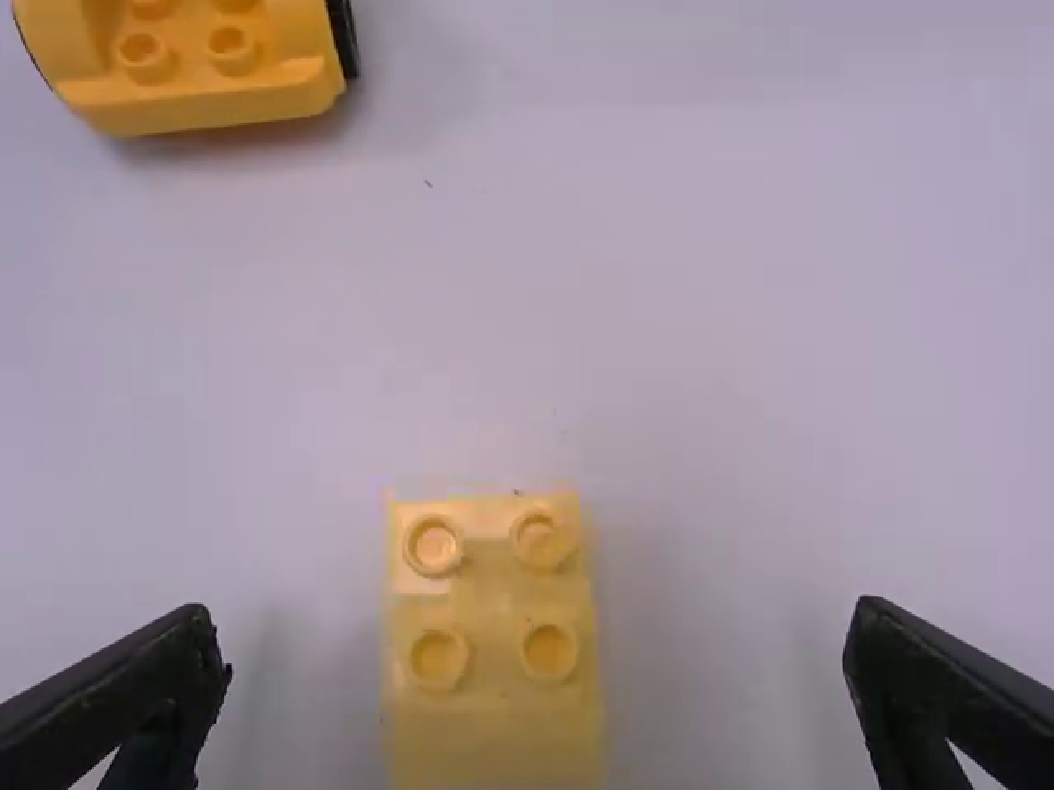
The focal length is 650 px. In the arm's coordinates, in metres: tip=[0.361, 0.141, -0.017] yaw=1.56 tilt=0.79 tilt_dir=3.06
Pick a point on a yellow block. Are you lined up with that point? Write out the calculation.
Yellow block: at (140, 66)
Where the gripper would land if lowered vertically: (533, 639)
Offset right in the picture ≈ -0.072 m
Offset up in the picture ≈ 0.100 m
Picture right, in the arm's axes = (cos(yaw), sin(yaw)) = (cos(1.56), sin(1.56)) = (0.011, 1.000)
Picture up, in the arm's axes = (-sin(yaw), cos(yaw)) = (-1.000, 0.011)
Move = offset right × picture right + offset up × picture up = -0.072 × (0.011, 1.000) + 0.100 × (-1.000, 0.011) = (-0.101, -0.071) m
New position = tip + move = (0.361, 0.141) + (-0.101, -0.071) = (0.260, 0.070) m
Length of the move = √((-0.101)² + (-0.071)²) = 0.123 m
Lined up (within 0.02 m)? 0.123 ≥ 0.02, so no
